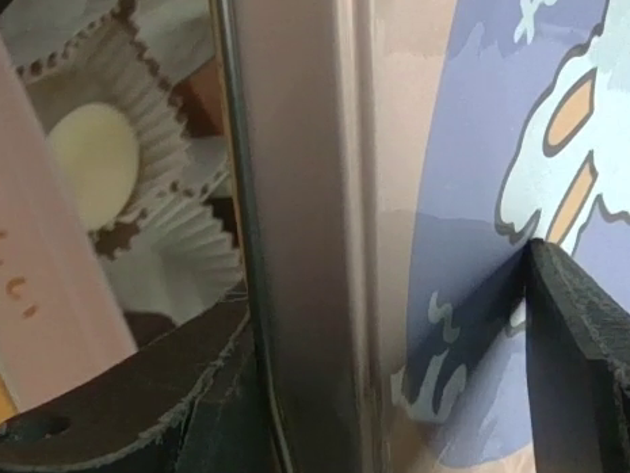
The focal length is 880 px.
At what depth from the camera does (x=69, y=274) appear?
0.209 metres

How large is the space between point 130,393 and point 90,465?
29 mm

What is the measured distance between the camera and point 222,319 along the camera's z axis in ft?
0.361

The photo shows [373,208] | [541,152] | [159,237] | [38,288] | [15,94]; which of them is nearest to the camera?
[373,208]

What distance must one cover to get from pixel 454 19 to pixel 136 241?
0.525ft

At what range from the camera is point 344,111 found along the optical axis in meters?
0.092

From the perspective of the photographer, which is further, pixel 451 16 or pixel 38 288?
pixel 38 288

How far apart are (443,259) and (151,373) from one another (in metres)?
0.042

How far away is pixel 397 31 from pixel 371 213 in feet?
0.068

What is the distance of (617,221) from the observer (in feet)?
0.547

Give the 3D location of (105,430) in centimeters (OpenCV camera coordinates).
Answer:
(-1.7, 1.6, 7.7)

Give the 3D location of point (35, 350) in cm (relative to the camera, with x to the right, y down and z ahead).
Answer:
(-6.8, 2.8, 23.1)

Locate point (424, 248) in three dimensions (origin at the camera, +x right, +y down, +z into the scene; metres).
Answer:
(0.014, 0.001, 0.112)

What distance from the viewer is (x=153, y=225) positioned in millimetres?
253

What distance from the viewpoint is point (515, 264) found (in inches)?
5.36

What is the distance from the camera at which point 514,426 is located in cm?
15.4

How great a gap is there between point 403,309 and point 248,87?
0.035 meters

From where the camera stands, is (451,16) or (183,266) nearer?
(451,16)

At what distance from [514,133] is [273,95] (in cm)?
4.3

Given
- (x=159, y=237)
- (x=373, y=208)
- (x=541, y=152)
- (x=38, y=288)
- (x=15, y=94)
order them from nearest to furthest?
(x=373, y=208) → (x=541, y=152) → (x=15, y=94) → (x=38, y=288) → (x=159, y=237)

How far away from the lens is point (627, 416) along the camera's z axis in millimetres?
79

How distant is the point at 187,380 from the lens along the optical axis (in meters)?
0.091

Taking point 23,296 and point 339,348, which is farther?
point 23,296
